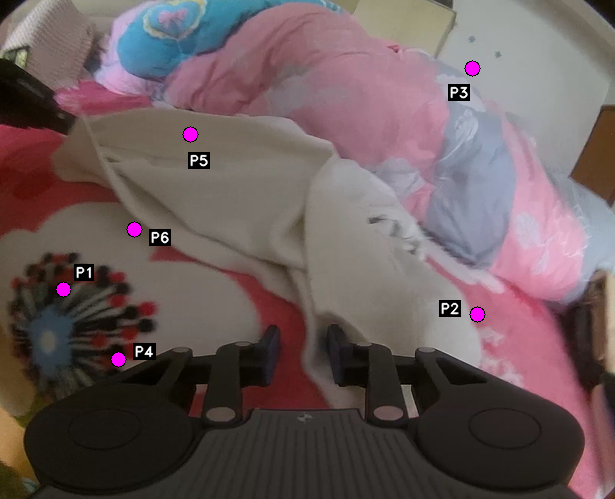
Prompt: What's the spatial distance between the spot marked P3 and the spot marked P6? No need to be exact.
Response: A string stretched from the spot marked P3 to the spot marked P6 would measure 109 inches.

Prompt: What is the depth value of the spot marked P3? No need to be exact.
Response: In this image, the depth of the spot marked P3 is roughly 68 inches.

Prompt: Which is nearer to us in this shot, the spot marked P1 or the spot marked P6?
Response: The nearer to the camera, of the spot marked P1 and the spot marked P6, is the spot marked P1.

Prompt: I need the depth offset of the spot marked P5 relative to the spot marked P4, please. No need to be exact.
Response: The front-to-back separation from the spot marked P4 back to the spot marked P5 is 3 inches.

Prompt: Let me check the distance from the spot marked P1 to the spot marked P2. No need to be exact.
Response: The distance from the spot marked P1 to the spot marked P2 is 15 inches.

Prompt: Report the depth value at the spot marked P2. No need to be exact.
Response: The spot marked P2 lies at roughly 12 inches from the camera.

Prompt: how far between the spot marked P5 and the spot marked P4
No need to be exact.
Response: The direct distance between the spot marked P5 and the spot marked P4 works out to 7 inches.

